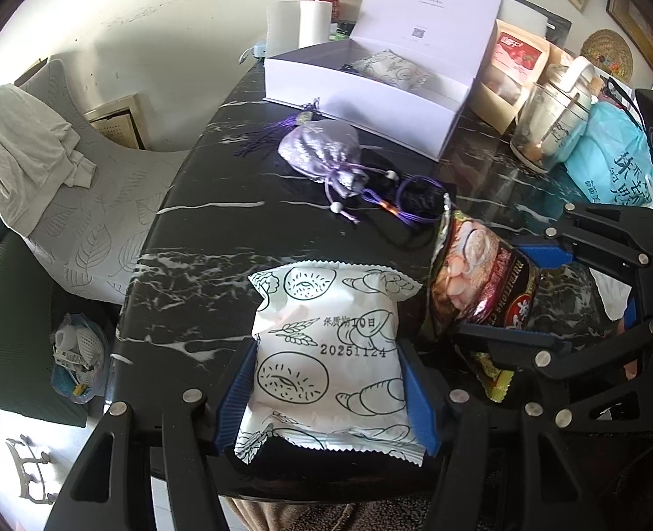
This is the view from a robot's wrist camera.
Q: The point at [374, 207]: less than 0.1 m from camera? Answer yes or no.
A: No.
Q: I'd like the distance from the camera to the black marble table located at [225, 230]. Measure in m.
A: 0.18
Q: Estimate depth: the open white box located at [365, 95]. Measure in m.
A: 0.23
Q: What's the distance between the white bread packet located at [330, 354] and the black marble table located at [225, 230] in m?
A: 0.12
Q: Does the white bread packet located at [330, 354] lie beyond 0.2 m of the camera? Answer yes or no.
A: No.
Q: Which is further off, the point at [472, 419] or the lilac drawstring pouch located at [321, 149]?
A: lilac drawstring pouch located at [321, 149]
